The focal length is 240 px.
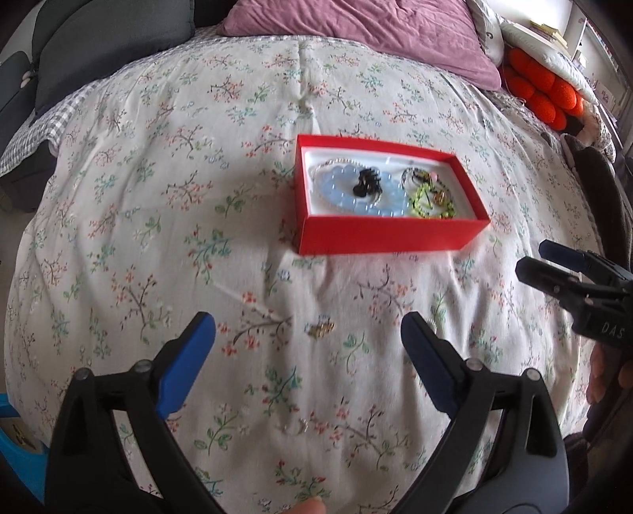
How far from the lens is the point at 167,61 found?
0.33 m

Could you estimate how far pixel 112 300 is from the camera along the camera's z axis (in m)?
0.17

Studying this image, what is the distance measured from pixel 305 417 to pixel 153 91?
503 mm

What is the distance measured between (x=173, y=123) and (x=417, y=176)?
322mm

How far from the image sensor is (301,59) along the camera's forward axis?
1.038 ft

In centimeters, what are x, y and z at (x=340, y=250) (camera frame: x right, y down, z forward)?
(2.8, 0.1, 20.2)

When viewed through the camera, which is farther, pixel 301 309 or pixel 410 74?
pixel 410 74

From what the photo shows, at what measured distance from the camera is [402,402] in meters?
0.16

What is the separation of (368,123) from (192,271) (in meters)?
0.28

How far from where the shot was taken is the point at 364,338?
181 mm

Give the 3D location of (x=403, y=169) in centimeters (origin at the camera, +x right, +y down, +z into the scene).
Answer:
(9.7, -7.9, 22.2)

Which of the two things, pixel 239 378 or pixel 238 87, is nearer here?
pixel 239 378

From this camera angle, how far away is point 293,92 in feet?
0.99

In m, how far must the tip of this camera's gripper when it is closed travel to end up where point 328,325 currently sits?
0.06

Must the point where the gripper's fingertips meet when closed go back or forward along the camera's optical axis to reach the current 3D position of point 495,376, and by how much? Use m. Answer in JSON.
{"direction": "back", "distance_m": 0.076}

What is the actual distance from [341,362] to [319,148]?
0.609 ft

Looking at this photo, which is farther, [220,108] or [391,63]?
[391,63]

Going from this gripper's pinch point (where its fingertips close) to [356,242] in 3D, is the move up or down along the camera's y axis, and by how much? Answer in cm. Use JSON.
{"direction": "up", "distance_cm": 3.9}

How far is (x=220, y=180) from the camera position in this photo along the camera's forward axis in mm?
232

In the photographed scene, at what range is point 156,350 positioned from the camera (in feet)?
0.50

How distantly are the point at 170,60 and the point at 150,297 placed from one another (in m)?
0.48

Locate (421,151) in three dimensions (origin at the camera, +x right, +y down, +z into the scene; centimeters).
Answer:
(12.0, -10.2, 21.9)

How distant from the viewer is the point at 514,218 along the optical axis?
254 mm

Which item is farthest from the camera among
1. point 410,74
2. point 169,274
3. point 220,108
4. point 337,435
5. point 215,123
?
point 410,74

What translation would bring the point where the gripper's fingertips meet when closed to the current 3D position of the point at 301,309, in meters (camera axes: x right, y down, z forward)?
(-0.004, 0.012, 0.053)

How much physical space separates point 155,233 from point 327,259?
0.543 ft

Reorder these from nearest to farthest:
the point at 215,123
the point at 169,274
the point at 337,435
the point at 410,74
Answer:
the point at 337,435 → the point at 169,274 → the point at 215,123 → the point at 410,74
